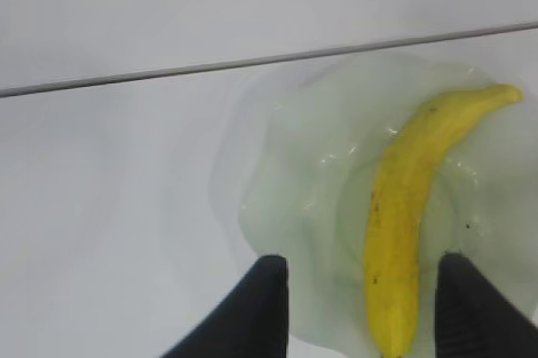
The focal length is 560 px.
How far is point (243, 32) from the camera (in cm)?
45.6
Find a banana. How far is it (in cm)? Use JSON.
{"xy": [444, 119], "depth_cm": 39.3}
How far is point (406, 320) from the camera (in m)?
0.357
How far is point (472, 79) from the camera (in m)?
0.401
